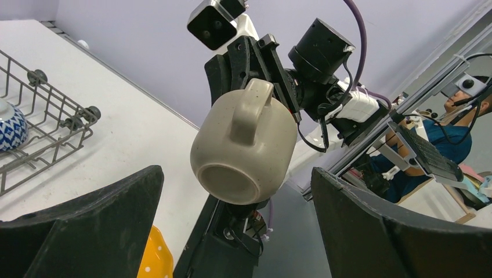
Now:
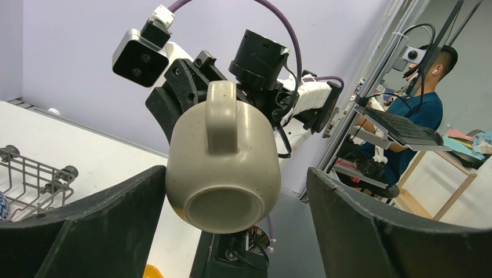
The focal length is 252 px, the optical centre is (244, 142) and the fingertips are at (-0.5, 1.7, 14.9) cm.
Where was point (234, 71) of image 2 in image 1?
[292, 57]
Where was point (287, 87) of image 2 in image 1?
[341, 85]
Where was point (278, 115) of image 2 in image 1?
[325, 109]
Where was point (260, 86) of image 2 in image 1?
[314, 78]
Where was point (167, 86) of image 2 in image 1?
[227, 56]
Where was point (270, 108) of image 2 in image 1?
[318, 100]
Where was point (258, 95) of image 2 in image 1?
[310, 85]
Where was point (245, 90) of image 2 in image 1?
[298, 79]
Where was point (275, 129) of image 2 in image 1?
[318, 122]
